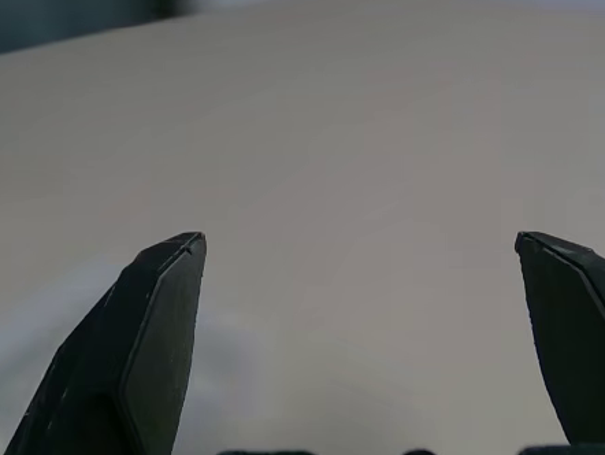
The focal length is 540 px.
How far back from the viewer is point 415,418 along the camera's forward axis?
0.816ft

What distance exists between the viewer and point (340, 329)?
29.9 cm

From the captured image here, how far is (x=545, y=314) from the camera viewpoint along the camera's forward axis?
0.111 m

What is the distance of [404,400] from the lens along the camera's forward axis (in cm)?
25.7

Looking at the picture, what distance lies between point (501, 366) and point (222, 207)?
23.4 centimetres

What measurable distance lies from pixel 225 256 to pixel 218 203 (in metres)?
0.075

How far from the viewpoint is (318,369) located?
10.84 inches

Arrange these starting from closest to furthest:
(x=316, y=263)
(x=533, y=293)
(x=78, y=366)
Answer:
(x=78, y=366), (x=533, y=293), (x=316, y=263)

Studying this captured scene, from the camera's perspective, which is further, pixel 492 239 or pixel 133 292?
pixel 492 239

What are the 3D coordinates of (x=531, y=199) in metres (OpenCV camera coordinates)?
(0.173, -0.021, 0.405)

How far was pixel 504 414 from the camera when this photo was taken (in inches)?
9.73

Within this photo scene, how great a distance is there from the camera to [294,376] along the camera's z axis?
0.272 metres

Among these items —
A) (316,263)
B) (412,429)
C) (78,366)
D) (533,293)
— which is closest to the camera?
(78,366)

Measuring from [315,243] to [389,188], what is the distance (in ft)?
0.311

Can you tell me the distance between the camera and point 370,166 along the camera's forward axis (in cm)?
46.3

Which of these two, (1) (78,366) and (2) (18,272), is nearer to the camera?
(1) (78,366)

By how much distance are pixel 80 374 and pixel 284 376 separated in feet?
0.664

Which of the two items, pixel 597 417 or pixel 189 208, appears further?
pixel 189 208

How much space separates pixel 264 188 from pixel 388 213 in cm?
10.4

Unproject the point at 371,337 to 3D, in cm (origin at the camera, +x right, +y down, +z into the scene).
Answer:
(3.7, 5.9, 29.2)

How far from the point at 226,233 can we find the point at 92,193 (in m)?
0.139

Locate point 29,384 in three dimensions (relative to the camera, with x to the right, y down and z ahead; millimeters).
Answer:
(-139, 80, 279)

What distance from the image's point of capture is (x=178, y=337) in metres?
0.105
